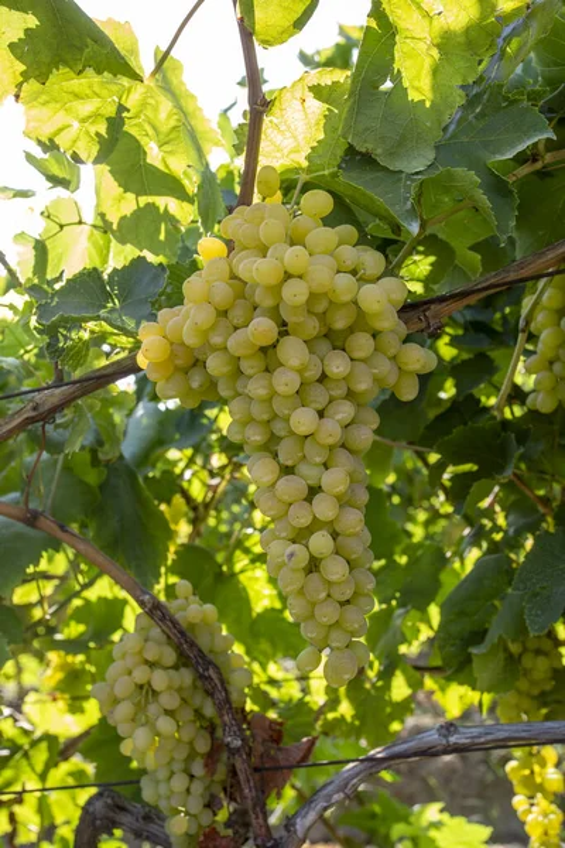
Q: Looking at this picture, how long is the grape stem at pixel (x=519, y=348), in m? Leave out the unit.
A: 0.104
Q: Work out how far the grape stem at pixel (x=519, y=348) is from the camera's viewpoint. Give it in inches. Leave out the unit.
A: 36.0
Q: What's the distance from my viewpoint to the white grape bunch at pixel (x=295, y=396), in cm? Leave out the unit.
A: 70.2
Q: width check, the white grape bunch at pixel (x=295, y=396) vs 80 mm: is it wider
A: Yep
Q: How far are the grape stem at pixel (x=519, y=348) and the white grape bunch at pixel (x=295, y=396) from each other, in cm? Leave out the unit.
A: 26.2
